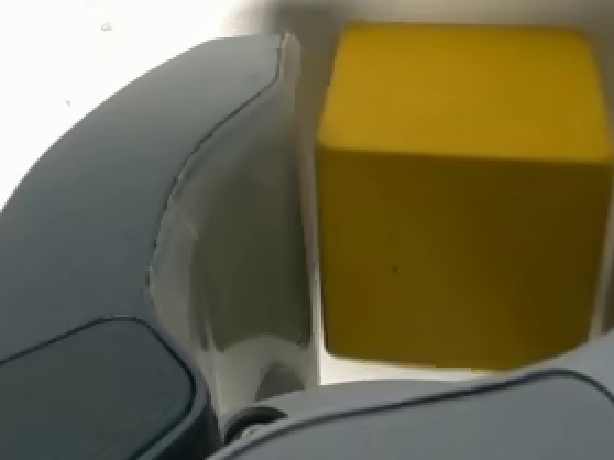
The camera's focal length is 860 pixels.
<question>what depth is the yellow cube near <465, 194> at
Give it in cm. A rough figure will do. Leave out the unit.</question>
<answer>11</answer>
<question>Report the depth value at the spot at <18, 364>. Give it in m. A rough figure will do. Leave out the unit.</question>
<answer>0.07</answer>
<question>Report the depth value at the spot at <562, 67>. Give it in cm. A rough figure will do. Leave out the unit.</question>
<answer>13</answer>
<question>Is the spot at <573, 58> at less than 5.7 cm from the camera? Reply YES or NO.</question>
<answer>NO</answer>
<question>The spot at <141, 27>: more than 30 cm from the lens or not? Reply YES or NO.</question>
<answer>NO</answer>
